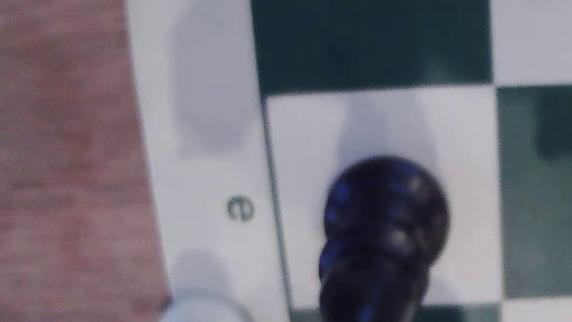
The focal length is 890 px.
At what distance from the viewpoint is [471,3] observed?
0.132m

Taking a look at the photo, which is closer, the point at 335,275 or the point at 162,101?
the point at 335,275

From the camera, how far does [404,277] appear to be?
0.390 ft

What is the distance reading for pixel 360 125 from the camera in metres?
0.141

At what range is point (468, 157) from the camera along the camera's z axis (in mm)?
139

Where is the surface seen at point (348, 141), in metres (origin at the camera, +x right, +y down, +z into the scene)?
(0.010, -0.003, 0.142)

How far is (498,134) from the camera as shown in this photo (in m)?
0.137

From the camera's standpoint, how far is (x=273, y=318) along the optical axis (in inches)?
6.12

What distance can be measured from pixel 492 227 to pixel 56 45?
8.1 centimetres

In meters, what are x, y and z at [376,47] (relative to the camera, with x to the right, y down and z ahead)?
(0.014, -0.018, 0.137)

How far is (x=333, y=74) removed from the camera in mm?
139

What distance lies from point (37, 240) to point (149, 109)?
0.120ft

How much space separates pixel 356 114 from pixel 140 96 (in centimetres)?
3.7

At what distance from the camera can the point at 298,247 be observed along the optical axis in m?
0.150

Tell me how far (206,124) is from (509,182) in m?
0.051

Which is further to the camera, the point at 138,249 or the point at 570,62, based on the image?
the point at 138,249

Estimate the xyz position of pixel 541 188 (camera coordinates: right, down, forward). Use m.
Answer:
(0.041, 0.004, 0.139)

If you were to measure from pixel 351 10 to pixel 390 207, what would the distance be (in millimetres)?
31

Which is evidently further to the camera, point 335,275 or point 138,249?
point 138,249

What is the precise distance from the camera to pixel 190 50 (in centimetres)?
14.2
